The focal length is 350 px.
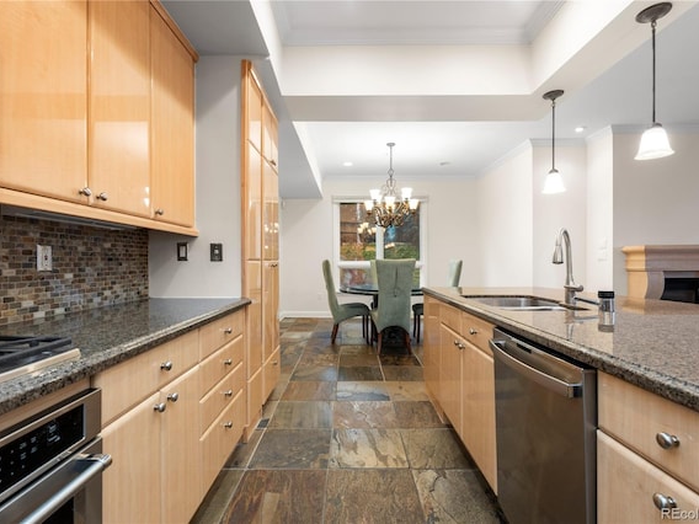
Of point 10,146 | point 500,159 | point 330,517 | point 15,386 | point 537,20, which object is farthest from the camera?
point 500,159

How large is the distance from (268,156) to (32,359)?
212 cm

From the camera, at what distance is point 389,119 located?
310 centimetres

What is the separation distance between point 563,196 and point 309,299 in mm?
4339

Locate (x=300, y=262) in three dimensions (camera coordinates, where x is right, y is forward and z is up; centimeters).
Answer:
(-91, 649, -1)

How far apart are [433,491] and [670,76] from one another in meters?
3.94

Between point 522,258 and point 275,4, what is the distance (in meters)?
4.32

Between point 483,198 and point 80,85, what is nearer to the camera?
point 80,85

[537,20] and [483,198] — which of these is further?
[483,198]

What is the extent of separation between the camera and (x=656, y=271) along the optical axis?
399 centimetres

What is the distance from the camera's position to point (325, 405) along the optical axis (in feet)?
8.53

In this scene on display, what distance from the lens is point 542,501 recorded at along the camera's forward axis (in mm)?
1073

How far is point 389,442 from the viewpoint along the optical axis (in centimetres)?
209

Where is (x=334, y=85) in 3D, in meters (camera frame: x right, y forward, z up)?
(-0.12, 2.59, 1.32)

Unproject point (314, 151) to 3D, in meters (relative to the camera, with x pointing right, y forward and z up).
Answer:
(-0.49, 4.81, 1.53)

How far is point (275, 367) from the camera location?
275cm

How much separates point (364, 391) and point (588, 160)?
432 cm

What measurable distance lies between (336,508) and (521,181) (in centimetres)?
476

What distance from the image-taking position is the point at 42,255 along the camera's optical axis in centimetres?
136

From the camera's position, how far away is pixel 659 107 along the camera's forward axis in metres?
3.74

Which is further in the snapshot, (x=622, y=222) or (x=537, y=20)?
(x=622, y=222)

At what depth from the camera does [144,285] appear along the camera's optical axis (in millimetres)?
2049

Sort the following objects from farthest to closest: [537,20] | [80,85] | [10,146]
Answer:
[537,20]
[80,85]
[10,146]
